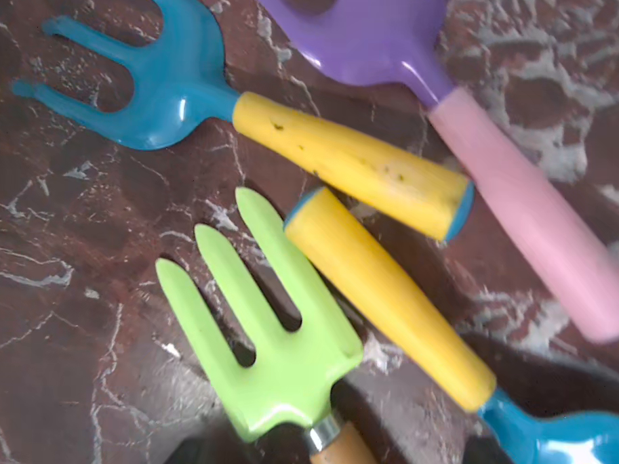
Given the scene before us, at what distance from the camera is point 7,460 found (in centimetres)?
26.6

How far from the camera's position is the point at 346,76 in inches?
6.79

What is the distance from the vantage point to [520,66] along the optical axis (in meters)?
0.18

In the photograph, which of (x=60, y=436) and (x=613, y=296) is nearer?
(x=613, y=296)

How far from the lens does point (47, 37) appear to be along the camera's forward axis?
0.23 meters

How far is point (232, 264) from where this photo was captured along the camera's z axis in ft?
0.71

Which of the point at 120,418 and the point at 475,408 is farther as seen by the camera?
the point at 120,418

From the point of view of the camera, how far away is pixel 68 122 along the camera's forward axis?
233mm

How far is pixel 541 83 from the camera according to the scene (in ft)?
0.58

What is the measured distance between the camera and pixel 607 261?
160mm

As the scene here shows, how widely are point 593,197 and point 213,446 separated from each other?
0.20 metres

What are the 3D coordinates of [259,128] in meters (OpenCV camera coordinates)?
(-0.021, -0.041, 0.190)

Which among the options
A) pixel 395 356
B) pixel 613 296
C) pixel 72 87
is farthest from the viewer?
pixel 72 87

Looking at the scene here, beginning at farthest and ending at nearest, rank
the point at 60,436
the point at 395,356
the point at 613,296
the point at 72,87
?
the point at 60,436
the point at 72,87
the point at 395,356
the point at 613,296

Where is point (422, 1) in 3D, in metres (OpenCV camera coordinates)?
(0.044, -0.084, 0.171)

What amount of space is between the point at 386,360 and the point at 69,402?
16.8 cm

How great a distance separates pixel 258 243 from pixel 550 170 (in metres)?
0.13

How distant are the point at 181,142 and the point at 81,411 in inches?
5.58

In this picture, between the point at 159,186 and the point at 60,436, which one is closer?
the point at 159,186

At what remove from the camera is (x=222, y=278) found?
0.22 meters

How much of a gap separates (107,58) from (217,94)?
0.07 m

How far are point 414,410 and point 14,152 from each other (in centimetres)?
23.1

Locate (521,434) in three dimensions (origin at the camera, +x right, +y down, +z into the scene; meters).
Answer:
(0.083, 0.073, 0.179)
